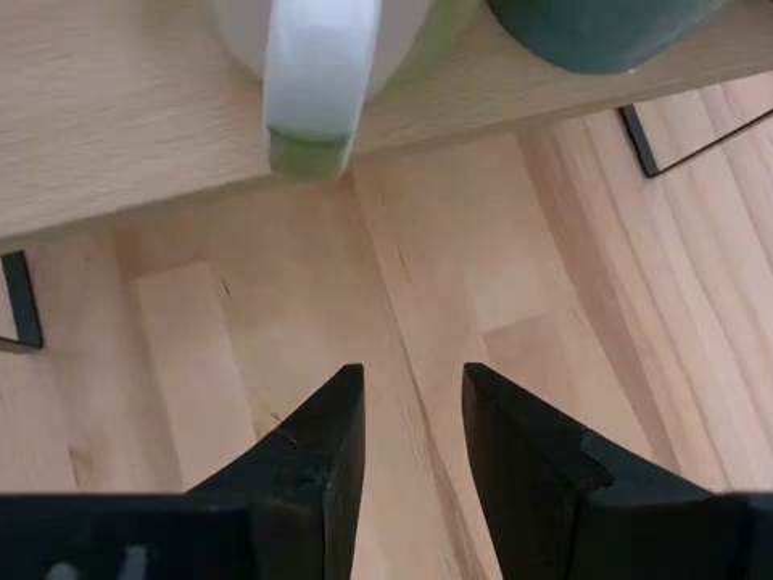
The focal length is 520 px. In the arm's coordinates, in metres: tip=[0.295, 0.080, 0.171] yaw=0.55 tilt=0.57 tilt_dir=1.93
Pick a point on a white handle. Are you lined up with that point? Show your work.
White handle: at (321, 45)
Where the gripper would land: (348, 394)
Gap right in the picture: about -0.023 m
Gap up in the picture: about 0.045 m
Picture right, in the arm's axes = (cos(yaw), sin(yaw)) = (cos(0.55), sin(0.55)) = (0.853, 0.523)
Picture up, in the arm's axes = (-sin(yaw), cos(yaw)) = (-0.523, 0.853)
Move = gap right * picture right + gap up * picture up = -0.023 * (0.853, 0.523) + 0.045 * (-0.523, 0.853) = (-0.043, 0.026) m
Goal = tip + move = (0.295, 0.080) + (-0.043, 0.026) = (0.252, 0.106) m
Length of the move = sqrt((-0.043)^2 + 0.026^2) = 0.050 m
Lined up (within 0.02 m)? 0.050 >= 0.02, so no
